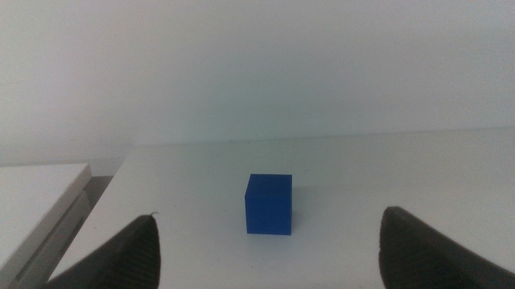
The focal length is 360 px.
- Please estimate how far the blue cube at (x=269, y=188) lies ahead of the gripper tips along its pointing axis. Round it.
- Roughly 0.26 metres ahead of the tips.
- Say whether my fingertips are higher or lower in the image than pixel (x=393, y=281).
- The fingertips are higher in the image.
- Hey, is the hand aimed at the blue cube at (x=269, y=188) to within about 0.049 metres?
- No.
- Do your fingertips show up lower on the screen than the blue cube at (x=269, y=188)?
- Yes.
